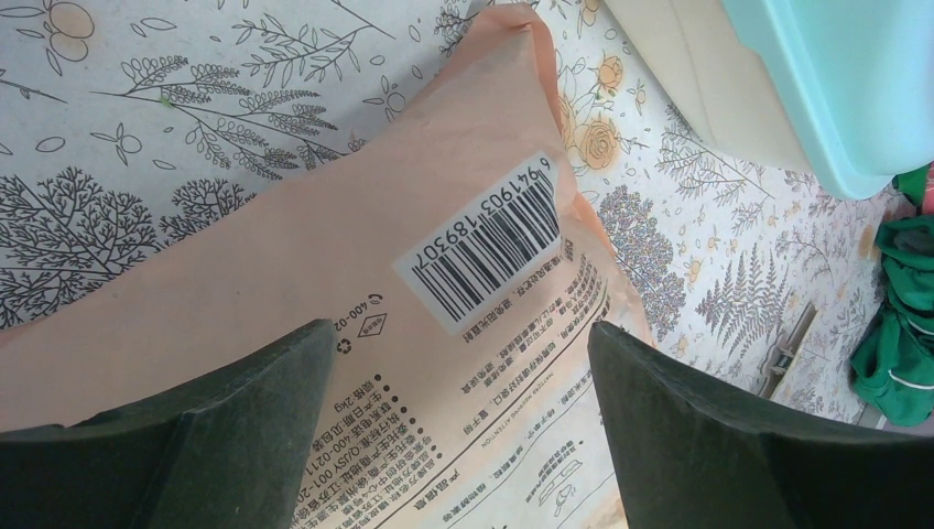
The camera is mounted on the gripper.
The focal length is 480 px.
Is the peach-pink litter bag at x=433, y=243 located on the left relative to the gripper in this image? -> yes
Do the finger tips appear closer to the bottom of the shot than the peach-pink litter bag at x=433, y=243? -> yes
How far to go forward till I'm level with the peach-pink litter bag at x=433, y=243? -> about 0.033 metres
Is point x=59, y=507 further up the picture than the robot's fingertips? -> no
